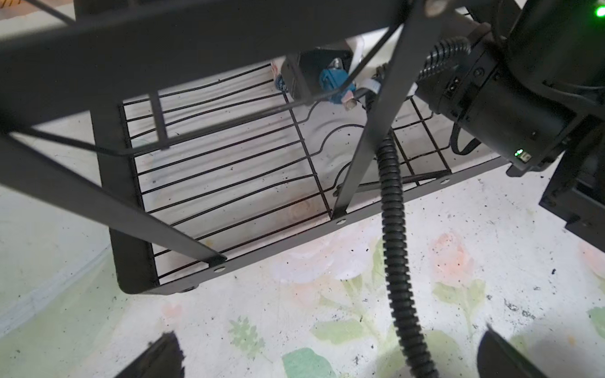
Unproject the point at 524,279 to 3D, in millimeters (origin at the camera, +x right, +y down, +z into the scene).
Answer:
(219, 83, 279)

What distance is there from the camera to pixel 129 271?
228 millimetres

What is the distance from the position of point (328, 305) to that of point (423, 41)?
0.780 ft

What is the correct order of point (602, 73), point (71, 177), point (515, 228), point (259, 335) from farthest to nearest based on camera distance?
1. point (515, 228)
2. point (259, 335)
3. point (602, 73)
4. point (71, 177)

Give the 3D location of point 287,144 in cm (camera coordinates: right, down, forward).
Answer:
(-1.4, -4.4, 31.4)

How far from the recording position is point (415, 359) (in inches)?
4.38

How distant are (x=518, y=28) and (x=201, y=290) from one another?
0.284 m

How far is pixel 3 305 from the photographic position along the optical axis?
275mm

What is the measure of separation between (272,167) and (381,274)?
0.472 feet

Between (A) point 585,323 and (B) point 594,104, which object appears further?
(A) point 585,323

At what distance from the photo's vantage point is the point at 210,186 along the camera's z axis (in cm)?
30.2

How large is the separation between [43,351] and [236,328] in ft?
0.488

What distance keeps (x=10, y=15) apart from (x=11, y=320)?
12.72 inches

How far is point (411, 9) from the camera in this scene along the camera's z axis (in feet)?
0.218

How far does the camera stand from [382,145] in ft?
0.445

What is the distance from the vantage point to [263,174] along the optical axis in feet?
1.004

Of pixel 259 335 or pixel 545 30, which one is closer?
pixel 545 30

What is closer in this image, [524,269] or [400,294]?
[400,294]

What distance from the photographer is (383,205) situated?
0.435 feet

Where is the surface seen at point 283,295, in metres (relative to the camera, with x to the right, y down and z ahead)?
(-0.015, 0.088, 0.276)

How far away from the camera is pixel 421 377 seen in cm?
10.9

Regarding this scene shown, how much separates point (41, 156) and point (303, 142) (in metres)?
0.254

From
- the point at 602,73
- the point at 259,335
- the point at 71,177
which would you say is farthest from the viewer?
the point at 259,335
